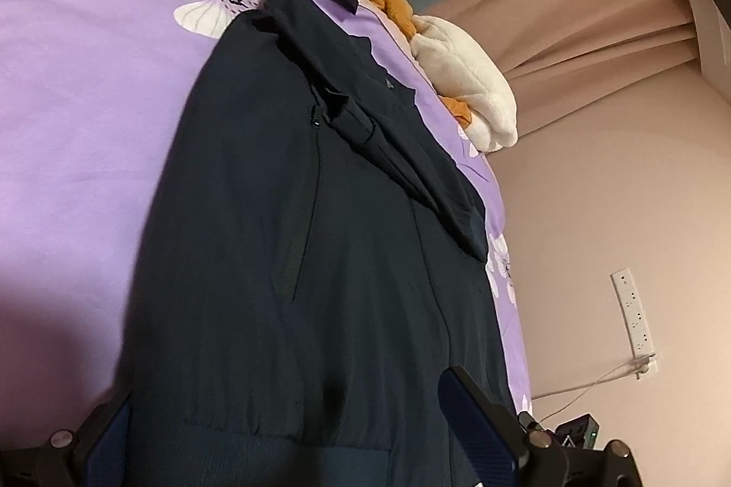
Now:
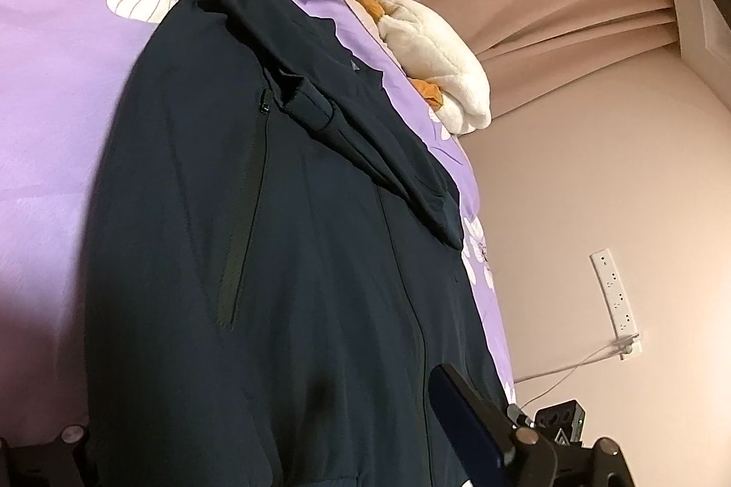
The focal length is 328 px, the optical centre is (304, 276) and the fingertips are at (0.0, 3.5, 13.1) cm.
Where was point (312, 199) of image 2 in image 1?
[355, 207]
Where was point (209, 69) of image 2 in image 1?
[266, 85]
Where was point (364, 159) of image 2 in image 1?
[399, 173]
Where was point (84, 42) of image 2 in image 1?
[155, 50]
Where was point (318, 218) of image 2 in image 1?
[361, 225]
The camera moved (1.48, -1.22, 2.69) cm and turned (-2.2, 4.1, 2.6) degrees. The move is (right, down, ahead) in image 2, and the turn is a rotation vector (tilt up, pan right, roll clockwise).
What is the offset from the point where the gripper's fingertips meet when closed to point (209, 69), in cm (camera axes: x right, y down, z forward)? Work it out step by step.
Match in image 1: (266, 85)
Lens distortion: too large to triangulate
Depth by eye ~ 18.7 cm
Right of the camera ~ -6.6 cm
Down from the camera ~ -14.3 cm
From the fingertips = (right, down, depth) - fingertips = (-6.6, -14.3, 18.7) - (0.0, 3.5, 13.1) = (-6.6, -17.8, 5.6) cm
Between the fingers? no
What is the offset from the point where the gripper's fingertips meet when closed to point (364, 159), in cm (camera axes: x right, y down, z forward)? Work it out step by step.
Match in image 1: (399, 173)
Lens distortion: small
Without the rotation = (399, 173) rotated by (2.2, -4.1, -2.6) degrees = (370, 157)
Shift in x = 370 - 364 = 6 px, too small to triangulate
Depth by eye ~ 32.0 cm
Right of the camera ~ 6.2 cm
Down from the camera ~ -12.0 cm
From the fingertips = (right, down, depth) - fingertips = (6.2, -12.0, 32.0) - (0.0, 3.5, 13.1) = (6.2, -15.5, 18.9) cm
Between the fingers? no
